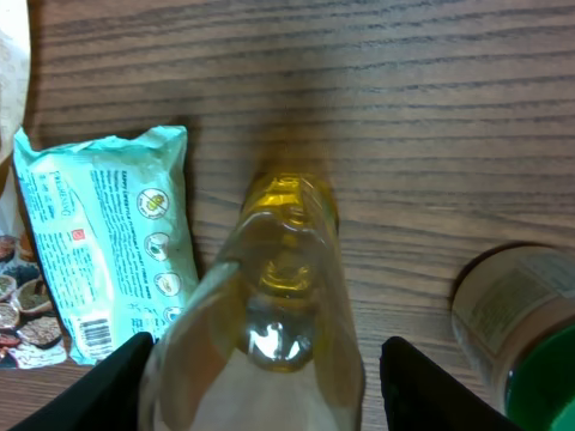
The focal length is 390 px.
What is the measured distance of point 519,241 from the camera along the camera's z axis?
0.606 feet

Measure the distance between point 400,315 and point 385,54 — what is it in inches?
4.94

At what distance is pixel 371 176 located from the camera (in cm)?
17.9

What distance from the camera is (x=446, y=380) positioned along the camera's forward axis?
0.236 ft

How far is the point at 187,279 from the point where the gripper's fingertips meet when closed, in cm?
9.5

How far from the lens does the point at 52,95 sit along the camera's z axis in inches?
6.96

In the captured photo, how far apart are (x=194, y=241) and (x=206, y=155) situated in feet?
0.145

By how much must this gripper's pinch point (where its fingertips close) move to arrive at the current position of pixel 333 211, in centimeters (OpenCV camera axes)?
(2.4, -3.6, 9.0)

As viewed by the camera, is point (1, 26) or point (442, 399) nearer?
point (442, 399)

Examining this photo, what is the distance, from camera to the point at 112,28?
0.547 ft

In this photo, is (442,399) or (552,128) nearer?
(442,399)

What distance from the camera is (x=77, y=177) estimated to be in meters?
0.161

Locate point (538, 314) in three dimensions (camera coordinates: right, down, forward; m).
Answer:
(0.089, 0.035, 0.138)

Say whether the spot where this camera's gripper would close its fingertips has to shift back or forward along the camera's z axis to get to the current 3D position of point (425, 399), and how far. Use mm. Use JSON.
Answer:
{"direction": "back", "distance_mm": 25}

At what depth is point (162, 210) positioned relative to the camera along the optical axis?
0.160 metres

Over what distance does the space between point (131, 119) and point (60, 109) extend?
0.112 ft

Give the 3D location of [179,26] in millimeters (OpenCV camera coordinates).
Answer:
(-47, -81, 165)

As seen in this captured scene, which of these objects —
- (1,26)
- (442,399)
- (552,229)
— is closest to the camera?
(442,399)

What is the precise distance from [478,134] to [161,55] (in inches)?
5.66

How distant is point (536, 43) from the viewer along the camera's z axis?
6.28 inches

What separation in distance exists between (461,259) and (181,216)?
5.27 inches

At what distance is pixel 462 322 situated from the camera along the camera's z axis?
7.00 inches

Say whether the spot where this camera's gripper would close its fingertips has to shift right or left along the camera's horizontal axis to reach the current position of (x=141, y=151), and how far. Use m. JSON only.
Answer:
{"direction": "left", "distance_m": 0.057}

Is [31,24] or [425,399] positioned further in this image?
[31,24]

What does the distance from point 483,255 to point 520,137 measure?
57 millimetres

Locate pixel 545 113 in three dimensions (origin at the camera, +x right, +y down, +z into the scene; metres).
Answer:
(0.111, -0.044, 0.167)

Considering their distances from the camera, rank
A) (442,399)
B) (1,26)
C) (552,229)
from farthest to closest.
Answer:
(552,229), (1,26), (442,399)
